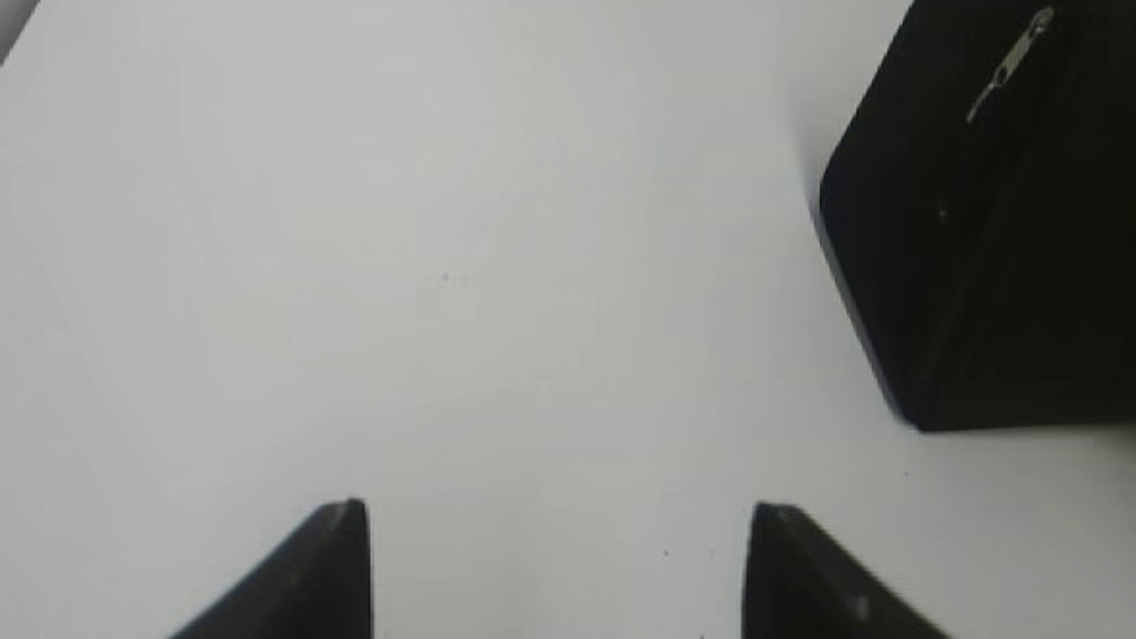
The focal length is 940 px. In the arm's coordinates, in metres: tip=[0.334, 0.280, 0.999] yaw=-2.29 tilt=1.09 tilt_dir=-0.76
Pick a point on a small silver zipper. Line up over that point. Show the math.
Small silver zipper: pixel (1017, 62)
Where the gripper would land: below the picture
Gap right in the picture ≈ 0.170 m
Gap up in the picture ≈ 0.242 m
Picture right, in the arm's axes = (cos(yaw), sin(yaw)) = (cos(-2.29), sin(-2.29)) = (-0.659, -0.752)
Picture up, in the arm's axes = (-sin(yaw), cos(yaw)) = (0.752, -0.659)
Move = gap right × picture right + gap up × picture up = 0.170 × (-0.659, -0.752) + 0.242 × (0.752, -0.659) = (0.070, -0.287) m
Target = tip + move = (0.334, 0.280) + (0.070, -0.287) = (0.404, -0.007) m
Length of the move = √(0.070² + (-0.287)²) = 0.295 m
Already lined up (within 0.02 m)? 0.295 ≥ 0.02, so no
